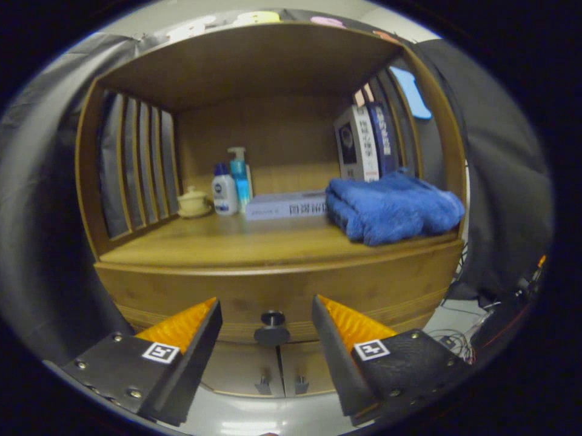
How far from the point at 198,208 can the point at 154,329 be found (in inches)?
15.60

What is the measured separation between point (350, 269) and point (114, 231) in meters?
0.711

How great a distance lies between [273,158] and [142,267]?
16.69 inches

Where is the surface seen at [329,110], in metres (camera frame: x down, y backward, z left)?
(-0.346, -0.474, -0.116)

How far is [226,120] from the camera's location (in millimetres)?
465

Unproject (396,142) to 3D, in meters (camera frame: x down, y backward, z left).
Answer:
(-0.172, -0.325, -0.212)

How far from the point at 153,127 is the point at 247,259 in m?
0.457

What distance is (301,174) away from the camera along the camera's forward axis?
51.4cm

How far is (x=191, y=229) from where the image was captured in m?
0.332

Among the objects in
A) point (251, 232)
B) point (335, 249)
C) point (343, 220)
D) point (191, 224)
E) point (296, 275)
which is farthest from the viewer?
point (191, 224)

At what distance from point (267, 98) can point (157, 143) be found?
0.323 m

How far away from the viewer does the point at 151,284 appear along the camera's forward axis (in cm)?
18.0

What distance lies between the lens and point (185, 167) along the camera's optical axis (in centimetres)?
48.6

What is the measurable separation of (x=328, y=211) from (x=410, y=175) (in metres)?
0.175

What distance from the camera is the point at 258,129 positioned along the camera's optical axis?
0.478m

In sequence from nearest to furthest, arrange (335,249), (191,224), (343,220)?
(335,249) → (343,220) → (191,224)

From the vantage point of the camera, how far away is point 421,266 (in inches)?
7.66

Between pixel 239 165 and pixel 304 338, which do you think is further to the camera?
pixel 239 165

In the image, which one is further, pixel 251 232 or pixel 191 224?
pixel 191 224

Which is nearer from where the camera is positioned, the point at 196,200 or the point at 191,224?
the point at 191,224

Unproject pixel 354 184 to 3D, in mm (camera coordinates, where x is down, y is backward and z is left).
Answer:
(-58, -286, -97)

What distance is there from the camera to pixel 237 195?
1.462ft

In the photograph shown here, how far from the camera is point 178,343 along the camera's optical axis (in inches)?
2.63
